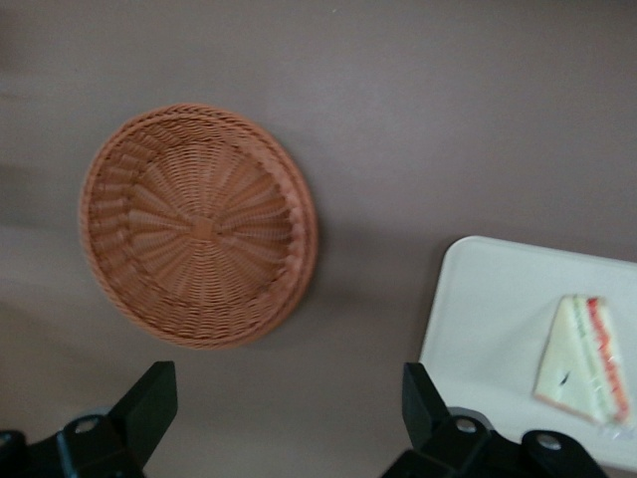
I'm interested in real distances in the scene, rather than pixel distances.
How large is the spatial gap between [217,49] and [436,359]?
0.477m

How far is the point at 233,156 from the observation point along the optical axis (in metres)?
0.475

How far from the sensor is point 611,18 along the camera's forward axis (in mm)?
414

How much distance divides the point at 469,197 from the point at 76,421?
44.7 centimetres

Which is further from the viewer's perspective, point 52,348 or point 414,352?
point 52,348

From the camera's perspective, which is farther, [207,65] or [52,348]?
[52,348]

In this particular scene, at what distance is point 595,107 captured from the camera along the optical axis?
431 millimetres

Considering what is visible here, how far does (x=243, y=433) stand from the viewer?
0.559 metres

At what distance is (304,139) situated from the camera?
0.471 meters

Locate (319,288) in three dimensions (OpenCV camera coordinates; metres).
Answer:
(-0.002, 0.058, 0.505)

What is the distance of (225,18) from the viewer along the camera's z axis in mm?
456

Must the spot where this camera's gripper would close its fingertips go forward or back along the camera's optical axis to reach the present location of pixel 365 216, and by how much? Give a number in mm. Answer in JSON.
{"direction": "forward", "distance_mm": 317}

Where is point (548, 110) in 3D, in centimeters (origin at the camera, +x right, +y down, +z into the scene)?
(25.9, -15.3, 43.6)

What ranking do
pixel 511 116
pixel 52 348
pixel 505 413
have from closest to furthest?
1. pixel 511 116
2. pixel 505 413
3. pixel 52 348

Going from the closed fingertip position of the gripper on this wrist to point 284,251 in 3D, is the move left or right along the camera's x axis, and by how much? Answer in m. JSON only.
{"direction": "left", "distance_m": 0.035}

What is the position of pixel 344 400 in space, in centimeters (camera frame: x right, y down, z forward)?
(3.3, 21.6, 53.2)

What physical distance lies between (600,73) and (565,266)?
0.220 meters

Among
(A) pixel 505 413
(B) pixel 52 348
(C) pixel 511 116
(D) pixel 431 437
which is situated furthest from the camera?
(B) pixel 52 348

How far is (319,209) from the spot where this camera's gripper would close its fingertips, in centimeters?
33.5

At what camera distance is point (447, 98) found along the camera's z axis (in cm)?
44.6

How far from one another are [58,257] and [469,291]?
22.01 inches

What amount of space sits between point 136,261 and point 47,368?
0.239 metres

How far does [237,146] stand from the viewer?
0.471 m

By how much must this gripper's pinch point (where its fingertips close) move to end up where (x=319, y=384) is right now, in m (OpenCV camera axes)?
(0.010, 0.142, 0.368)

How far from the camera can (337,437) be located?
21.42 inches

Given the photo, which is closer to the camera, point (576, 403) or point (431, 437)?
point (431, 437)

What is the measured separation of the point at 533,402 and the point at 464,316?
0.498 feet
